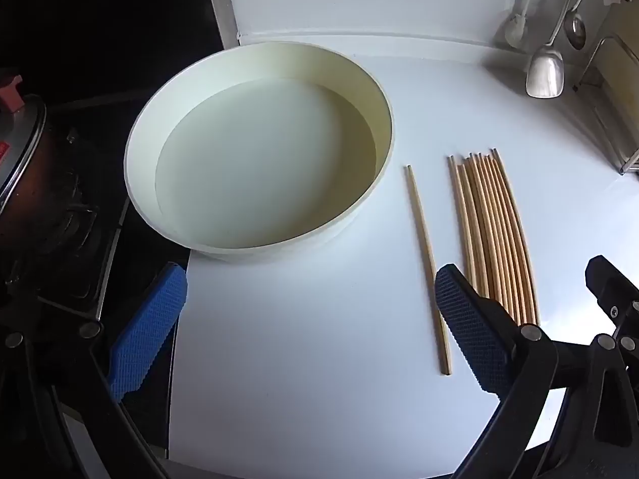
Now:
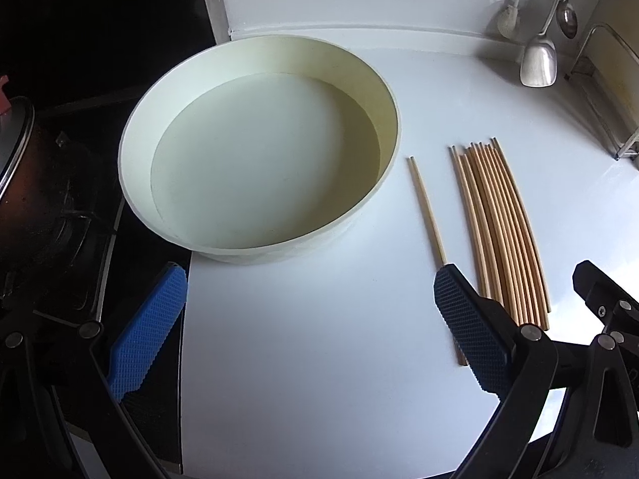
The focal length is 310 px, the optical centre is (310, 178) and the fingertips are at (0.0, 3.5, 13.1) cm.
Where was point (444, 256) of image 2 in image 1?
[433, 263]
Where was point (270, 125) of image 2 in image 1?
[271, 127]
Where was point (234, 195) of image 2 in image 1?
[233, 194]
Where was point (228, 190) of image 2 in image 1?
[228, 189]
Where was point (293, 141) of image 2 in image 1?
[292, 143]
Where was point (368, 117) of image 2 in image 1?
[366, 123]
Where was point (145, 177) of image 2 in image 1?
[149, 177]
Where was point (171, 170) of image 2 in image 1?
[174, 170]
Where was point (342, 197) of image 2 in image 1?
[337, 201]
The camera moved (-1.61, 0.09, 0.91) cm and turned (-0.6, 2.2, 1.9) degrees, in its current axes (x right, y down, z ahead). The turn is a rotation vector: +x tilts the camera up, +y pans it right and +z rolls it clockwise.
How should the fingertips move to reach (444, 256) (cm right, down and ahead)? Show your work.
Same point in image 1: (433, 263)
Lens distortion: too large to triangulate
Depth by eye ≈ 26.7 cm
Right of the camera ≈ 12.7 cm
Down from the camera ≈ 7.4 cm
From the fingertips = (right, down, depth) - fingertips = (12.7, 7.4, 26.7) - (0.0, 3.5, 13.1) = (12.7, 3.9, 13.6) cm
Between the fingers? no
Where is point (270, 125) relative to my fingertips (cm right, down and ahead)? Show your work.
Same point in image 1: (271, 127)
Lens distortion: small
With the camera's turn undone = (271, 127) rotated by (0.6, -2.2, -1.9) degrees = (257, 125)
Shift in x = 257 - 270 = -13 px
Pixels from centre = 257 - 310 = -53 px
Depth = (focal length · move right - pixels from centre · move ahead) / shift = (310 · (-1.61) - (-53) · 0.91) / (-13) = (-499.1 - (-48.23)) / (-13) = -450.87 / (-13) = 34.7 cm
Right of the camera ≈ -4.6 cm
Down from the camera ≈ -6.1 cm
From the fingertips = (right, down, depth) - fingertips = (-4.6, -6.1, 34.7) - (0.0, 3.5, 13.1) = (-4.6, -9.6, 21.6) cm
Between the fingers? no
